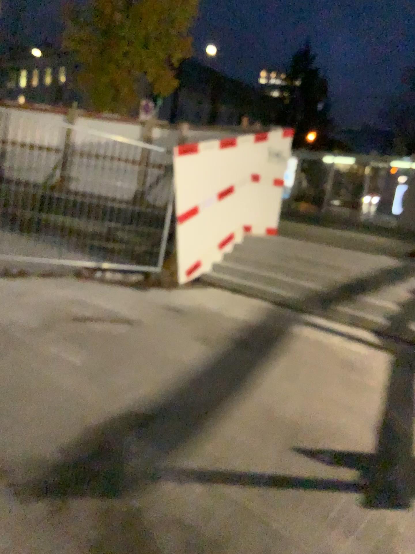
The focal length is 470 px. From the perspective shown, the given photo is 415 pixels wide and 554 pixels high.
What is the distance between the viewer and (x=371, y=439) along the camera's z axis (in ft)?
10.1

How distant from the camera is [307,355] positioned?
473cm

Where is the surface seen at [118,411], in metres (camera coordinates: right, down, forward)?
(-0.55, 0.88, 2.92)

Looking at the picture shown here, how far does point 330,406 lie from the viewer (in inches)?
137

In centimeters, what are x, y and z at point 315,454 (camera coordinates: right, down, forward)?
(65, 109, 277)

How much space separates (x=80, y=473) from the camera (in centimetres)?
230

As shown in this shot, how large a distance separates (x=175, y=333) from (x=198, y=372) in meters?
1.01

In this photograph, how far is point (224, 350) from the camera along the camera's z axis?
4.39 meters

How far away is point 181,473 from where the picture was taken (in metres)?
2.39

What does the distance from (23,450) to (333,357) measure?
3.23 m

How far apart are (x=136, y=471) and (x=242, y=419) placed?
3.01 ft

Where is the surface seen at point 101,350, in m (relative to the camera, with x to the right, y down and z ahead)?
(-0.88, 0.66, 3.89)

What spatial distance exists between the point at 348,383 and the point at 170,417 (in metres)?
1.82

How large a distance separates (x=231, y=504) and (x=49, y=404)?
1.32 metres

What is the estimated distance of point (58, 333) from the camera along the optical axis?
419 centimetres

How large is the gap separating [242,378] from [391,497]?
4.94ft

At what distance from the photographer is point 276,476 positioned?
2.49m

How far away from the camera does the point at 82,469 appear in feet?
7.66
